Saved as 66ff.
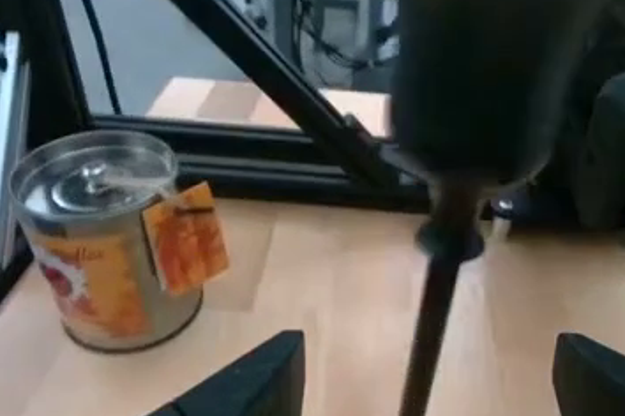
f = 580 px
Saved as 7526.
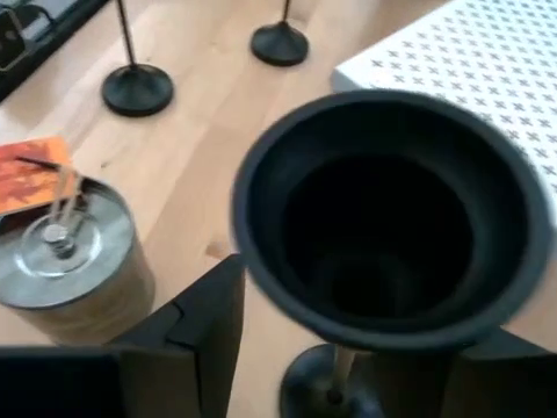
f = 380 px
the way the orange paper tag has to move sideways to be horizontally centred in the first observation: right.
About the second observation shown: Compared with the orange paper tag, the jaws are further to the right in the image.
